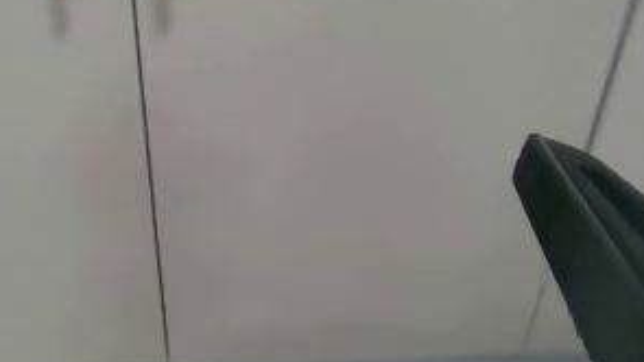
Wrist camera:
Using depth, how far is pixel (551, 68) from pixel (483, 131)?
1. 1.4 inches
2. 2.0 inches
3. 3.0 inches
3. 3.0 inches

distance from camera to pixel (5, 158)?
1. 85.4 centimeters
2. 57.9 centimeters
2. 57.9 centimeters

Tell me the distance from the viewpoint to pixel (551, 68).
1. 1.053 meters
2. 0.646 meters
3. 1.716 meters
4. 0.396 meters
2. 0.646 meters

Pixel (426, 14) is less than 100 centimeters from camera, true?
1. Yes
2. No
1. Yes

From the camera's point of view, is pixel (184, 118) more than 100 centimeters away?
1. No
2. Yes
1. No

